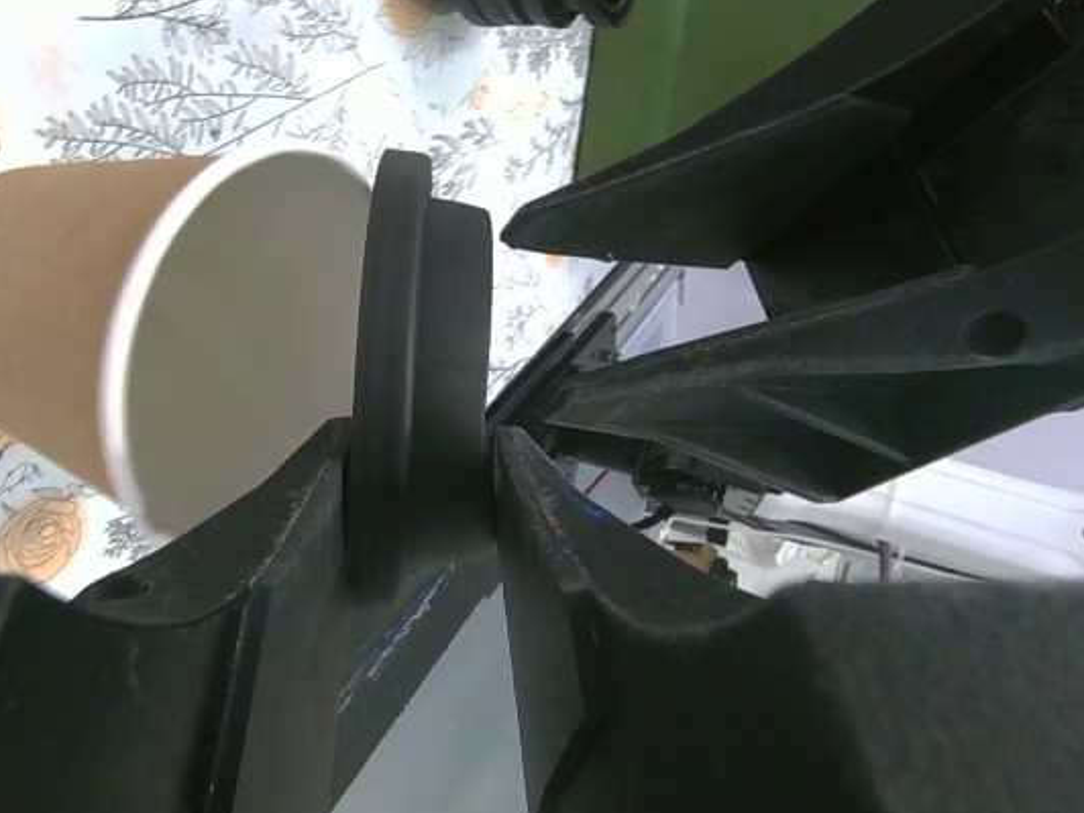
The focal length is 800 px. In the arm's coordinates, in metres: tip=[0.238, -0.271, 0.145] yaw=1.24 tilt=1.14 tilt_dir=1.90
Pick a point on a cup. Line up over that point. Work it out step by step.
Cup: at (147, 267)
Where the gripper would land: (11, 343)
Error right in the image ~ -0.031 m (as if seen from straight overhead; perspective puts the point's pixel right of the landing spot)
Error up in the image ~ 0.035 m
Image right, in the arm's axes = (cos(yaw), sin(yaw)) = (cos(1.24), sin(1.24)) = (0.325, 0.946)
Image up, in the arm's axes = (-sin(yaw), cos(yaw)) = (-0.946, 0.325)
Move = error right * image right + error up * image up = -0.031 * (0.325, 0.946) + 0.035 * (-0.946, 0.325) = (-0.043, -0.018) m
Target = tip + move = (0.238, -0.271) + (-0.043, -0.018) = (0.195, -0.289) m
Distance to move = sqrt((-0.043)**2 + (-0.018)**2) = 0.047 m
Lined up already (within 0.02 m)? 0.047 >= 0.02, so no
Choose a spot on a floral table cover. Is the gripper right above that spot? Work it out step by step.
Floral table cover: at (11, 7)
Where the gripper would land: (11, 343)
Error right in the image ~ 0.010 m
Error up in the image ~ 0.085 m
Image right, in the arm's axes = (cos(yaw), sin(yaw)) = (cos(1.24), sin(1.24)) = (0.325, 0.946)
Image up, in the arm's axes = (-sin(yaw), cos(yaw)) = (-0.946, 0.325)
Move = error right * image right + error up * image up = 0.010 * (0.325, 0.946) + 0.085 * (-0.946, 0.325) = (-0.077, 0.037) m
Target = tip + move = (0.238, -0.271) + (-0.077, 0.037) = (0.161, -0.234) m
Distance to move = sqrt((-0.077)**2 + 0.037**2) = 0.085 m
Lined up (within 0.02 m)? 0.085 >= 0.02, so no
